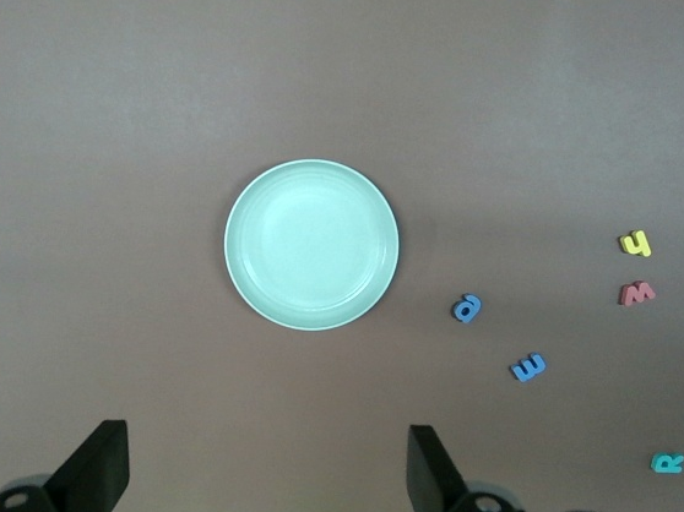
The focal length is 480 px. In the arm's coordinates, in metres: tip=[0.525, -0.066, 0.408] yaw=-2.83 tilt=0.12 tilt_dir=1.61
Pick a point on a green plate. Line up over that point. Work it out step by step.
Green plate: at (310, 233)
Where the gripper would land: (301, 251)
Error right in the picture ≈ 0.011 m
Error up in the picture ≈ 0.022 m
Picture right, in the arm's axes = (cos(yaw), sin(yaw)) = (cos(-2.83), sin(-2.83)) = (-0.952, -0.307)
Picture up, in the arm's axes = (-sin(yaw), cos(yaw)) = (0.307, -0.952)
Move = error right * picture right + error up * picture up = 0.011 * (-0.952, -0.307) + 0.022 * (0.307, -0.952) = (-0.004, -0.024) m
Target = tip + move = (0.525, -0.066) + (-0.004, -0.024) = (0.521, -0.090) m
Length of the move = sqrt((-0.004)^2 + (-0.024)^2) = 0.024 m
Lined up before the move (within 0.02 m)? 0.024 >= 0.02, so no
